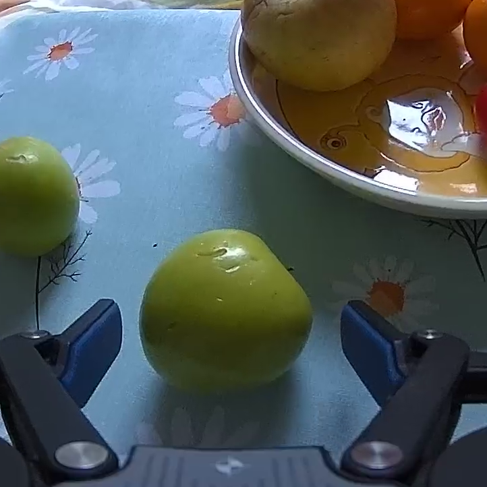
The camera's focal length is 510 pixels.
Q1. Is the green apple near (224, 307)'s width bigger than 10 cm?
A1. No.

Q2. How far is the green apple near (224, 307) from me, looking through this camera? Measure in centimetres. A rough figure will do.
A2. ~13 cm.

